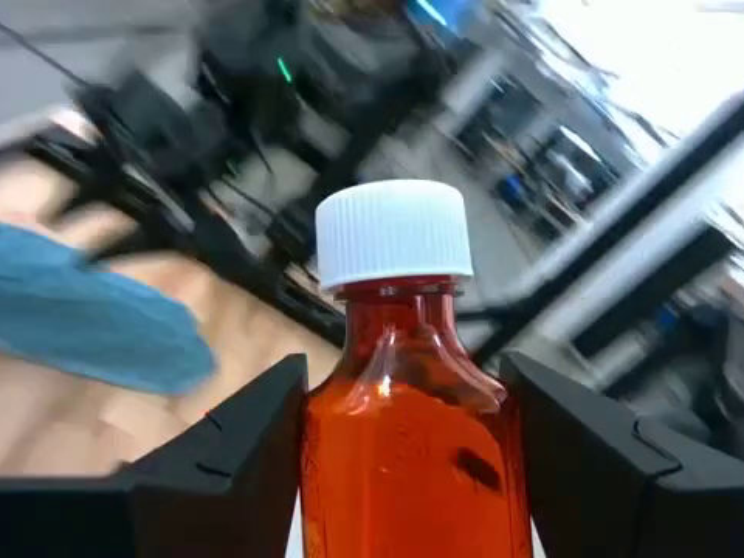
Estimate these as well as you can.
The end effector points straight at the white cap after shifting 5 mm left and 35 mm up.
